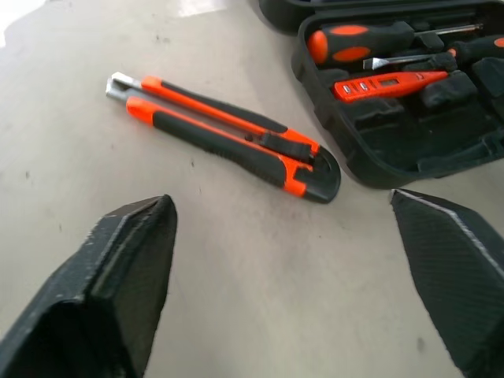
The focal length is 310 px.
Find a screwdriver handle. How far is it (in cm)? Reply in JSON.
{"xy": [478, 49], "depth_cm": 23.9}
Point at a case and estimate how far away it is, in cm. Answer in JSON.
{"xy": [396, 142], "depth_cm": 20.2}
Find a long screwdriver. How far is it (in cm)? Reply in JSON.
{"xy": [342, 43], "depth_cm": 21.1}
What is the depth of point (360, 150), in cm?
18.2
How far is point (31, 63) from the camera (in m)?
0.189
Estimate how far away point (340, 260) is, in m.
0.174
